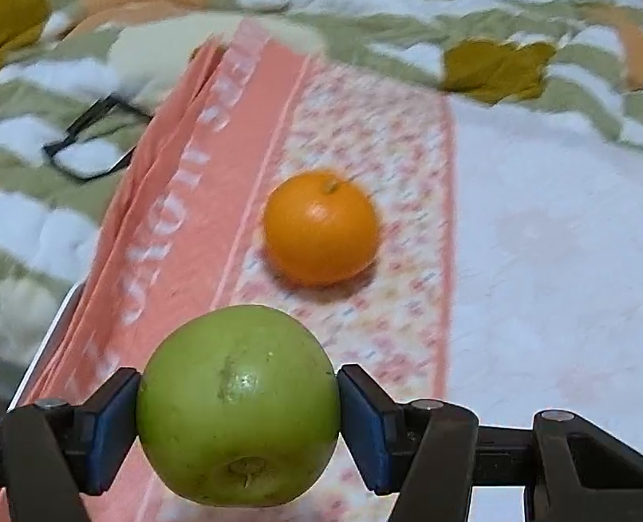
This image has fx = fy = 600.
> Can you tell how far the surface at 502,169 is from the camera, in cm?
37.3 centimeters from the camera.
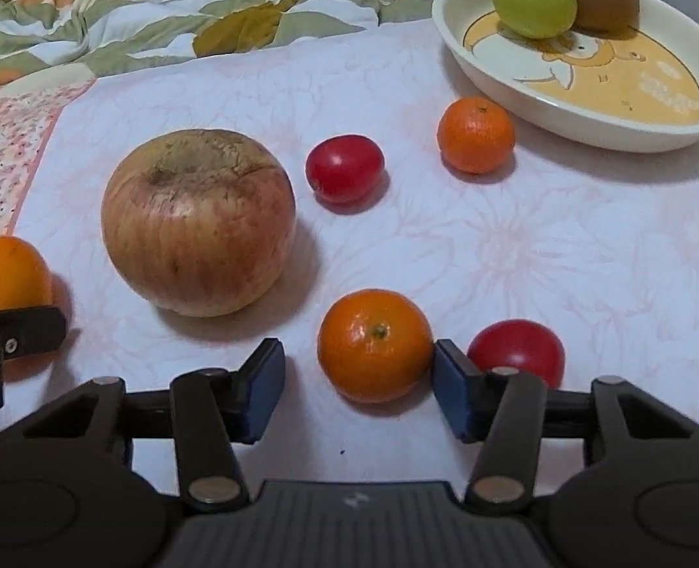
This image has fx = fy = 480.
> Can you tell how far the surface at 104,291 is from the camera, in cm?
19.7 centimeters from the camera.
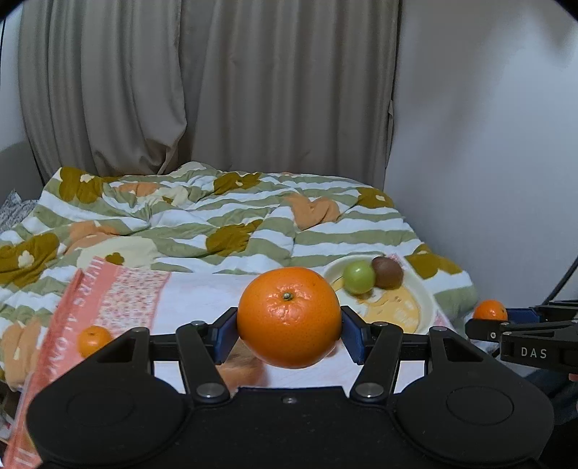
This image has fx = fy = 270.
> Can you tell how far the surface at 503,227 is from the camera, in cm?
68.2 centimeters from the camera.
